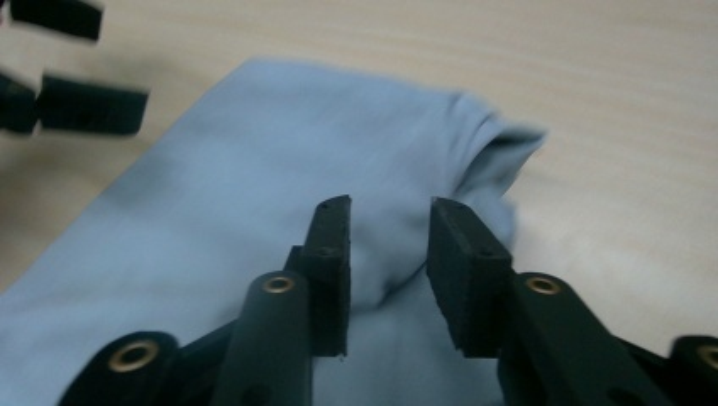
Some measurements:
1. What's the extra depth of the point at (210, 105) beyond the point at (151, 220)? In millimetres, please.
31 mm
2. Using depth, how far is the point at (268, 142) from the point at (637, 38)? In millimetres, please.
220 mm
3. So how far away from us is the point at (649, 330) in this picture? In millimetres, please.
139 mm
